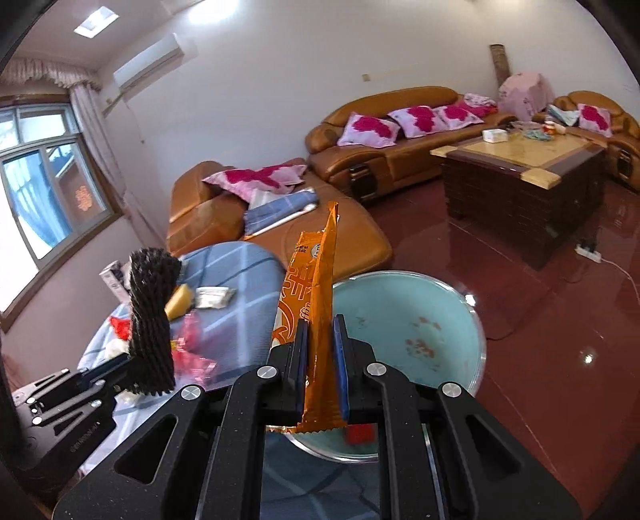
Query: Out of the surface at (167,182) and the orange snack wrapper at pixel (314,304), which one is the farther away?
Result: The surface at (167,182).
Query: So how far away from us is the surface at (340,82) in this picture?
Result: The surface at (340,82) sits about 2.17 m away.
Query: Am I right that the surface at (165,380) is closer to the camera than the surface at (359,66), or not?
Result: Yes.
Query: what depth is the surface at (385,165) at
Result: About 1.73 m from the camera.
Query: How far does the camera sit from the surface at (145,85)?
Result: It's 1.66 m away.
